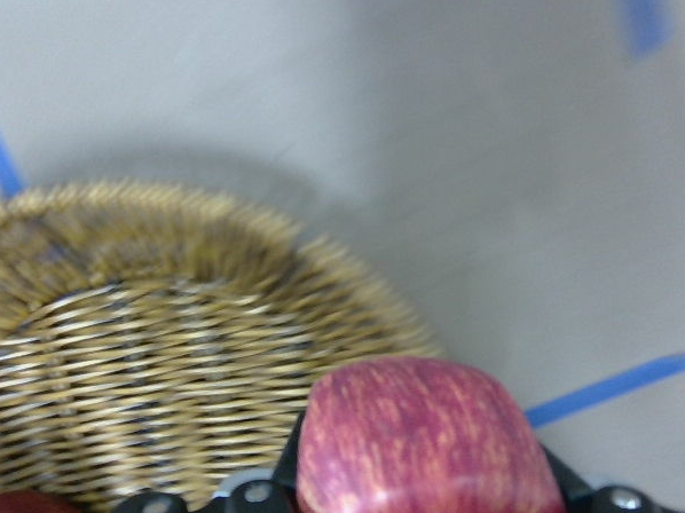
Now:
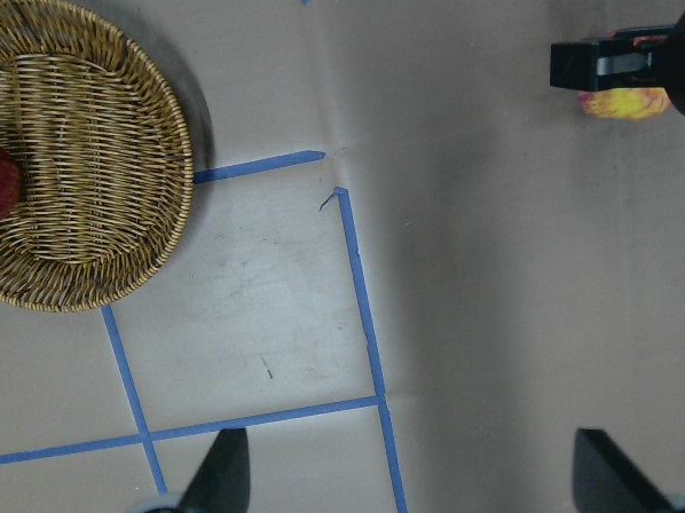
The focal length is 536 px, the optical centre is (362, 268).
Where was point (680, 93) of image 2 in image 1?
moved
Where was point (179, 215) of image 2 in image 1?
out of view
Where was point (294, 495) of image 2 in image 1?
out of view
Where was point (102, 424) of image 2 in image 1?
out of view
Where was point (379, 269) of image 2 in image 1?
out of view
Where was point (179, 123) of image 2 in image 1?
hidden
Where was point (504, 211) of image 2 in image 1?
out of view
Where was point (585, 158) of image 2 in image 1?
out of view
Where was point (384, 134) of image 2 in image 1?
out of view
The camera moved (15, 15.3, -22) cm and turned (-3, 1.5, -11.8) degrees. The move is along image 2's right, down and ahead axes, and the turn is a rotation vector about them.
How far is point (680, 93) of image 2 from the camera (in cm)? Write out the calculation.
Same point in image 1: it moved, so can't triangulate
Estimated depth ≈ 26.8 cm
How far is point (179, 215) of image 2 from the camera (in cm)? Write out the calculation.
Same point in image 1: out of view, so can't triangulate
Estimated depth ≈ 43.8 cm
